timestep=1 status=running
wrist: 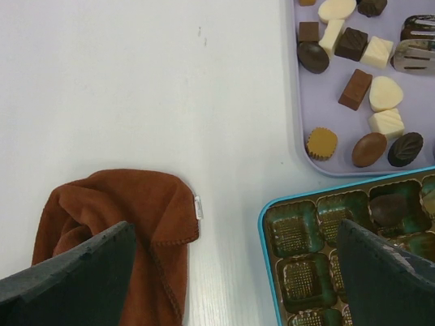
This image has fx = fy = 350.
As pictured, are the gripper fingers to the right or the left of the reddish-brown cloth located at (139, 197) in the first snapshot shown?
right

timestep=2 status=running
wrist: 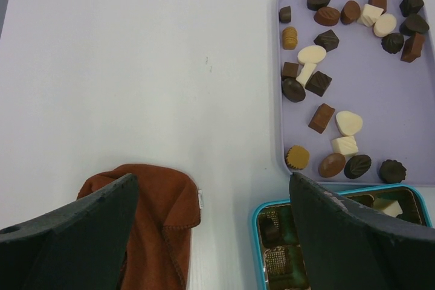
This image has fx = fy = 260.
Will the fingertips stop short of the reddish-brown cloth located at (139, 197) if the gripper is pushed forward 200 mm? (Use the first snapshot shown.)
Nope

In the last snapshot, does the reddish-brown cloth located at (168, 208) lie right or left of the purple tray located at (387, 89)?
left

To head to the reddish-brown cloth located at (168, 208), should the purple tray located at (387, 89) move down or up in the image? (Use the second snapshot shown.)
down

